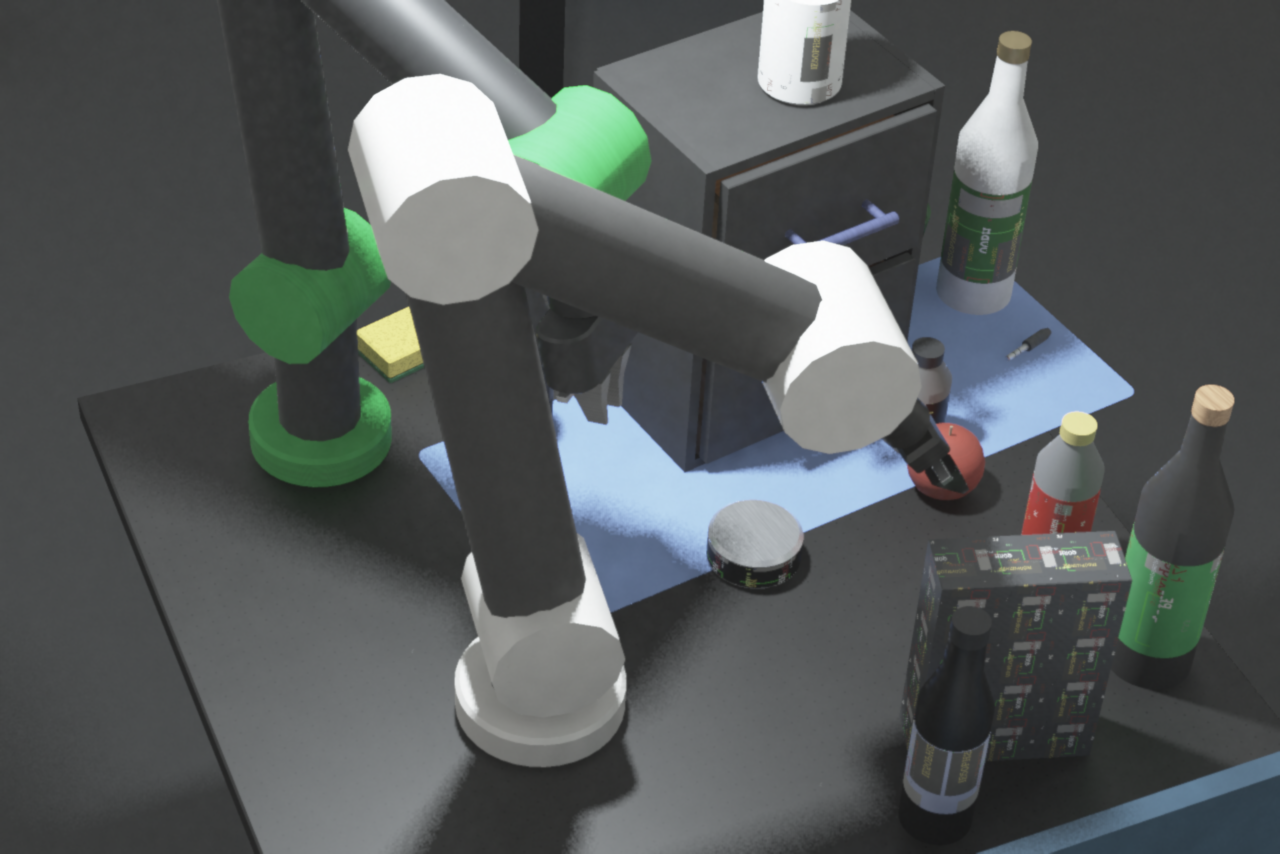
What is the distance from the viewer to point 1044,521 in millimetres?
2219

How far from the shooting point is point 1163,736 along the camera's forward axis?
83.71 inches

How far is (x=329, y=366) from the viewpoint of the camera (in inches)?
88.41

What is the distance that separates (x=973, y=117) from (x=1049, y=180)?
1.80 metres

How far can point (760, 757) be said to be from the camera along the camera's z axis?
6.862 ft

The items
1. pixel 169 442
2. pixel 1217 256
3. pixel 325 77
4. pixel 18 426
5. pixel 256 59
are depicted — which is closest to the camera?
pixel 256 59

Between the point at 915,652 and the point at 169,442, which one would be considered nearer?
the point at 915,652

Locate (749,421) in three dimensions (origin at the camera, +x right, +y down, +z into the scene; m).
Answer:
(0.101, -0.005, 2.330)

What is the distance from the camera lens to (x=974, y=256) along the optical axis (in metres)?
2.48

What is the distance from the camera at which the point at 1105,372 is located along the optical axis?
8.106ft

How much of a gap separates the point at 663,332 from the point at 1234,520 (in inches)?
77.84

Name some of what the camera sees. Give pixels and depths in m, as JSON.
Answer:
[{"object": "bottle", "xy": [1066, 480], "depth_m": 2.182}]

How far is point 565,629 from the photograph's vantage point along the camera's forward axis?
1982 mm

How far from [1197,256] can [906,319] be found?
5.868 feet

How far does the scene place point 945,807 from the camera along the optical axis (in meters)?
2.00

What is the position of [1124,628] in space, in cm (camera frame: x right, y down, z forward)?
(41.0, 17.1, 214.0)

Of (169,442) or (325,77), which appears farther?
(325,77)

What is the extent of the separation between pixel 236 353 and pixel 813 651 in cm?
178.2
